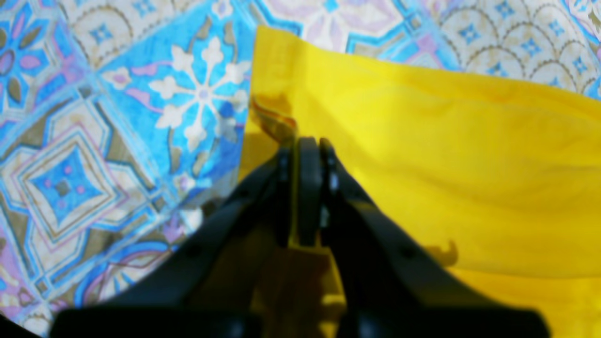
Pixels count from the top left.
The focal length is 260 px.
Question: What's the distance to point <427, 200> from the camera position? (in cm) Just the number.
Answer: 14.5

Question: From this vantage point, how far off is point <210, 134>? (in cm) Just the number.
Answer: 14.6

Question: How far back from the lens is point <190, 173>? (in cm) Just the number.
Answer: 14.5

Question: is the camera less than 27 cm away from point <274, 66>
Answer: yes

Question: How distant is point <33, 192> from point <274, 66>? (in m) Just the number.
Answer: 0.156

